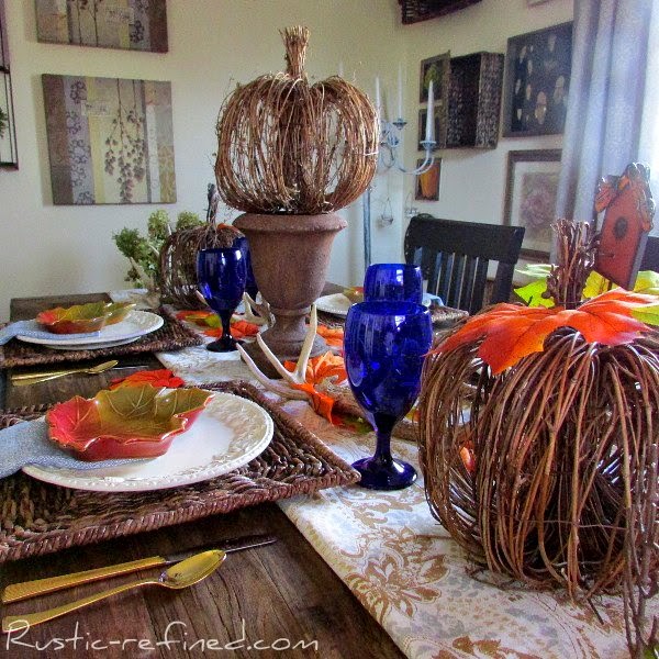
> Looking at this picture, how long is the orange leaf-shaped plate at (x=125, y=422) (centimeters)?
17.7 centimeters
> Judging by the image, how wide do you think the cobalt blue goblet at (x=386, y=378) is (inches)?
2.8 inches
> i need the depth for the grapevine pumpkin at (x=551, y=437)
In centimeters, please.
78.1 centimeters
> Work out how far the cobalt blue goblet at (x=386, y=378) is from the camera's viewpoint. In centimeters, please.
99.9 centimeters
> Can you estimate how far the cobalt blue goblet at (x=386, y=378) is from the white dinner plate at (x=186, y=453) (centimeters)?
22.5 centimeters
